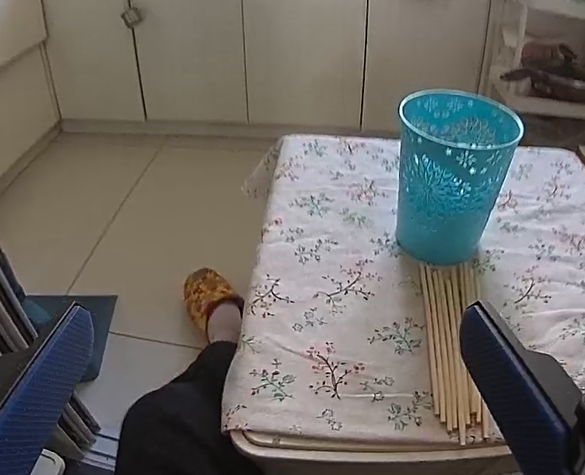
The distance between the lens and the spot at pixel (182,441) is 35.7 centimetres.
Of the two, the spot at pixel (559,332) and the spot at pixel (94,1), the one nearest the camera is the spot at pixel (559,332).
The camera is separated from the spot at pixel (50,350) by 8.8 centimetres.
